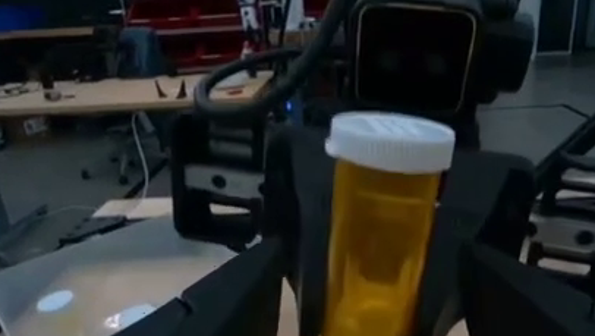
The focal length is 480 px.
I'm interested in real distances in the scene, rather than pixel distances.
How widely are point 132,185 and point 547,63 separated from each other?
4.56 metres

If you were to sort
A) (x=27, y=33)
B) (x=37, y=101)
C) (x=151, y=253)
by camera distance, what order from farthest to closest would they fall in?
(x=27, y=33)
(x=37, y=101)
(x=151, y=253)

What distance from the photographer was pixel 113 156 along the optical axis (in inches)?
148.37

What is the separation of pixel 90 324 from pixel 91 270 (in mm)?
63

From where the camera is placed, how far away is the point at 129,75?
3050 millimetres

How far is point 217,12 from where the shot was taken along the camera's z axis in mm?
3725

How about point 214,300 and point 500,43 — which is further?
point 500,43

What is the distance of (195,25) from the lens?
358.6 cm

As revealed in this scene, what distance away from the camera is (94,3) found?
14.038 ft

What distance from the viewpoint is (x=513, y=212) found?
15.4cm

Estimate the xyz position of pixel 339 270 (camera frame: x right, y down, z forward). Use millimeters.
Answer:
(9, 22, 103)

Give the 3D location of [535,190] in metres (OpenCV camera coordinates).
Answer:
(0.084, 0.008, 0.161)

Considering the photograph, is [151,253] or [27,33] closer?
[151,253]

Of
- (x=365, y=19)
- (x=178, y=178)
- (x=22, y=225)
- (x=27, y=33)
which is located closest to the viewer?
(x=365, y=19)

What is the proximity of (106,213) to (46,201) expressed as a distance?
2.60 metres

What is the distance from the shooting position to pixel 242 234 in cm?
20.5

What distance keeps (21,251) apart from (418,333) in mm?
2748

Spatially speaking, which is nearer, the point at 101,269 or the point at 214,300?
the point at 214,300

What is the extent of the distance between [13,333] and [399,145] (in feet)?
1.24

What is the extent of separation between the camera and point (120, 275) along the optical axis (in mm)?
539

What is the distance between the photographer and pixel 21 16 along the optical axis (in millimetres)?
3835

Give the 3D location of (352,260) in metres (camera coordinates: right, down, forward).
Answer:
(0.012, 0.020, 0.100)

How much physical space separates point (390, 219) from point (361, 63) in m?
0.10
